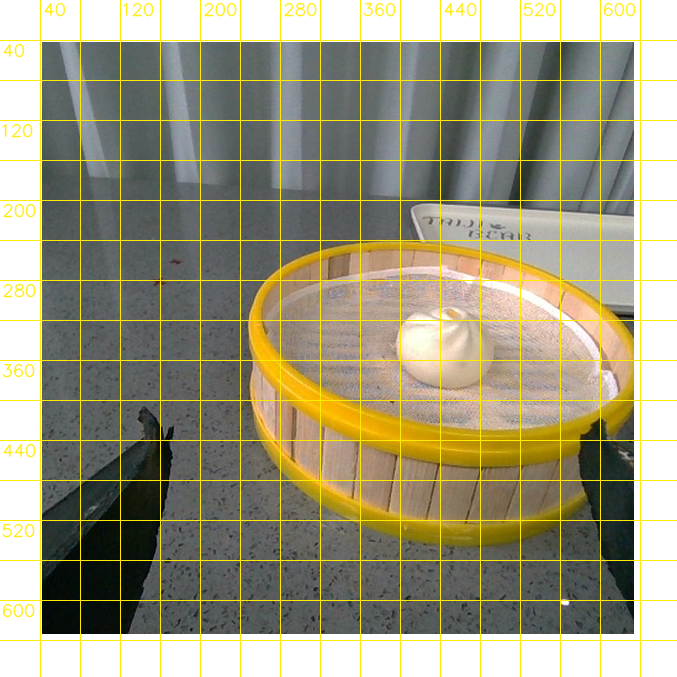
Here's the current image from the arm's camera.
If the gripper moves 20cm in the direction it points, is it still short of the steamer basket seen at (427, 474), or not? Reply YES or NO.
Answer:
NO
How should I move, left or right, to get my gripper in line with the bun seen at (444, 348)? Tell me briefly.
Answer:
Easy: right.
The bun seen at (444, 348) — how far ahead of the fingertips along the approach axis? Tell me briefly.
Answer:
Estimated 16.1cm.
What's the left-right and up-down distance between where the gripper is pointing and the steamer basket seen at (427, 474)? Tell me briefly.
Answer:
Just 3.4cm to the right and 8.3cm down.
